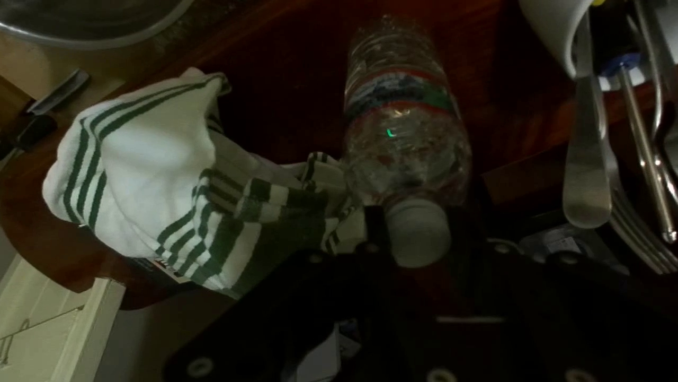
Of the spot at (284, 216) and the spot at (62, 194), the spot at (284, 216) is higher.
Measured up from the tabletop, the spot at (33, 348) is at 77 millimetres.
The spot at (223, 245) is 170 millimetres above the tabletop.
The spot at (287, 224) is 150 millimetres above the tabletop.
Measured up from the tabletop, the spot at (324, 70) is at 0 millimetres.
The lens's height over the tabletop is 307 millimetres.
